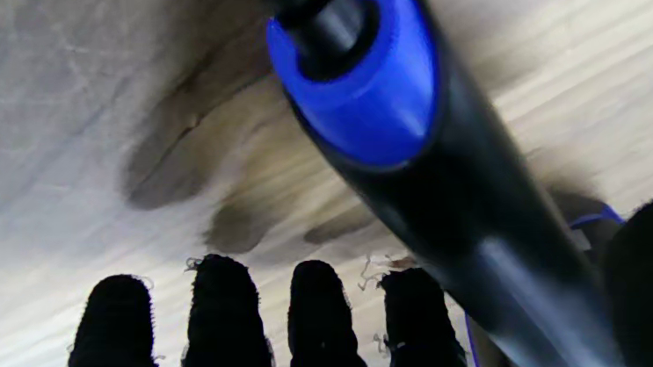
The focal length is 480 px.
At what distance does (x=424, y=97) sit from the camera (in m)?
0.08

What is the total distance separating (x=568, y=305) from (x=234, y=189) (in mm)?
92

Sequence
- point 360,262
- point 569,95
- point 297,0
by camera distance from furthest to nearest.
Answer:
point 360,262
point 569,95
point 297,0

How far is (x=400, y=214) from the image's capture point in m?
0.09

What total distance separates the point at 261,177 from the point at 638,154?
0.425ft

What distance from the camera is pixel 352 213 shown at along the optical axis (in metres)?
0.16

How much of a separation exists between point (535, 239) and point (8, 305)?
0.551ft

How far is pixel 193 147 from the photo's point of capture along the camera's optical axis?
4.95 inches

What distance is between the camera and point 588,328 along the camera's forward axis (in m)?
0.12

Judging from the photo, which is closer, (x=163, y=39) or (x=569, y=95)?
(x=163, y=39)

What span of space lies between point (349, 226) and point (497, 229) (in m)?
0.08

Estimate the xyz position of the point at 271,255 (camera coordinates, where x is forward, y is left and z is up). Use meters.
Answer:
(0.170, 0.020, -0.026)

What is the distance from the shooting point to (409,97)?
0.252ft

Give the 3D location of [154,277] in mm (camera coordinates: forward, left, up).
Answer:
(166, 61, -33)

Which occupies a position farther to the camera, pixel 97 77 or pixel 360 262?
pixel 360 262

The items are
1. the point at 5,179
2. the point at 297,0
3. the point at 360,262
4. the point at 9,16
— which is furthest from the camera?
the point at 360,262

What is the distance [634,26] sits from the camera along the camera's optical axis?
0.13 metres

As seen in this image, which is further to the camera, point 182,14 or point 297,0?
point 182,14

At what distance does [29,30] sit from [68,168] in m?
0.04

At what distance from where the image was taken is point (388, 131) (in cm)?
8.0

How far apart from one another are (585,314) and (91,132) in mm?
126

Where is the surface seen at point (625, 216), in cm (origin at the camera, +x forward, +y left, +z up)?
(19.7, -12.1, -1.4)

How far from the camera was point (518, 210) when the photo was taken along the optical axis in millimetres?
95
